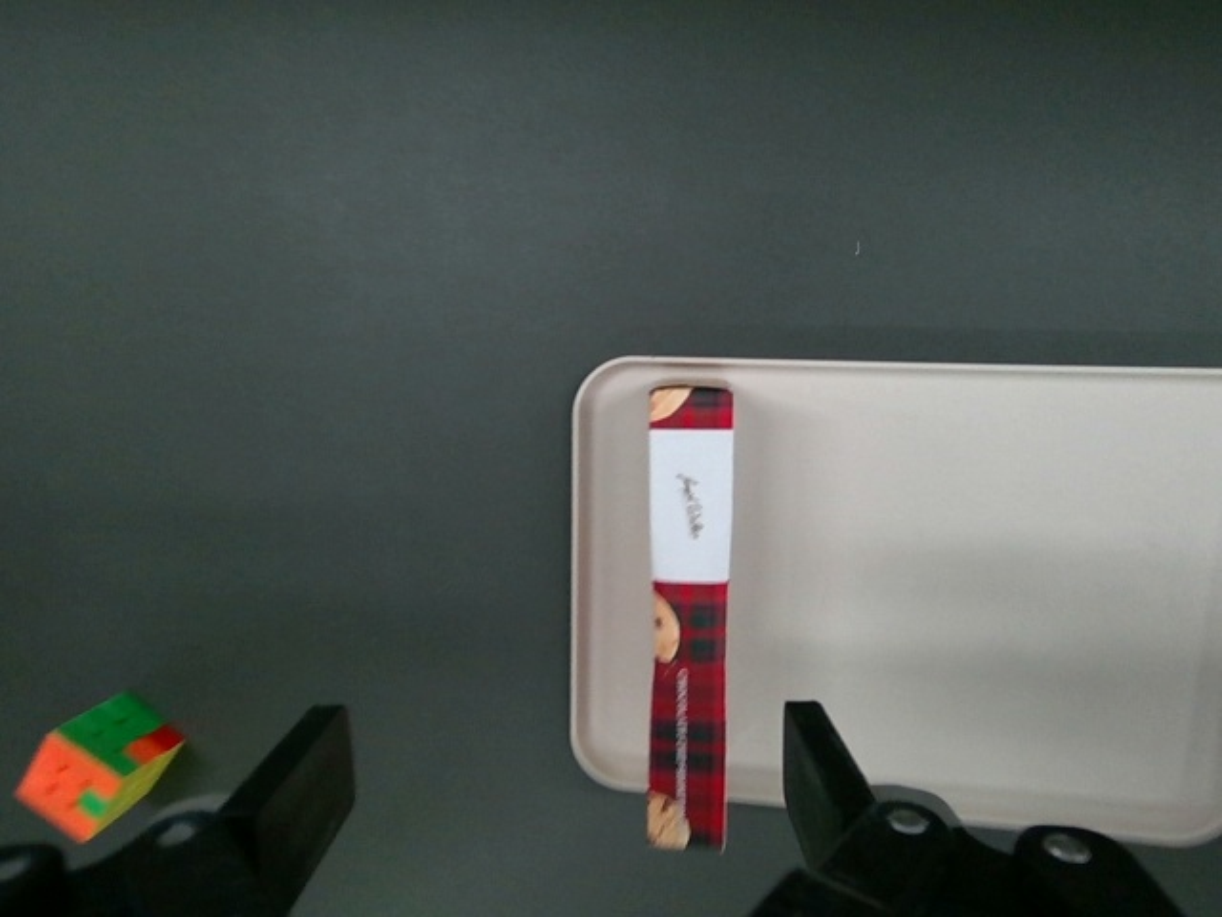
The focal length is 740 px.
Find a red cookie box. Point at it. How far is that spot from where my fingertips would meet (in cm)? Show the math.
Where the fingertips would meet: at (561, 705), depth: about 16.3 cm
Red cookie box: at (688, 608), depth: about 34.9 cm
Ahead = object depth - fingertip depth = 34.9 - 16.3 = 18.6 cm
Right of the fingertips: about 4.6 cm
Down from the fingertips: about 1.3 cm
Distance = sqrt(ahead^2 + right^2 + down^2) = sqrt(18.6^2 + 4.6^2 + 1.3^2) = 19.2 cm
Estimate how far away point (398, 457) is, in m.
0.440
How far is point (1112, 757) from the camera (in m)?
0.399
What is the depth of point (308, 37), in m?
0.414
